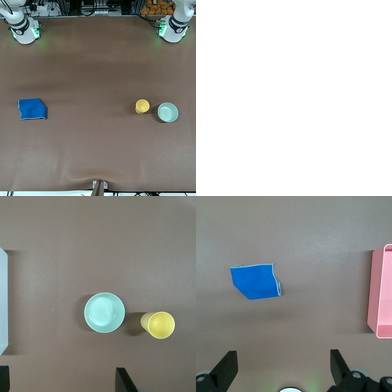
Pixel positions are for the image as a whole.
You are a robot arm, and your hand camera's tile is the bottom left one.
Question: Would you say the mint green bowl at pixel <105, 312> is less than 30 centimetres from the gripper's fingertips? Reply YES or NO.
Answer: NO

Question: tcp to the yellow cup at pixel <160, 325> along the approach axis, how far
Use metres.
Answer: 0.36 metres

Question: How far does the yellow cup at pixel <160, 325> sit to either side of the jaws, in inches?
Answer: 10 inches to the right

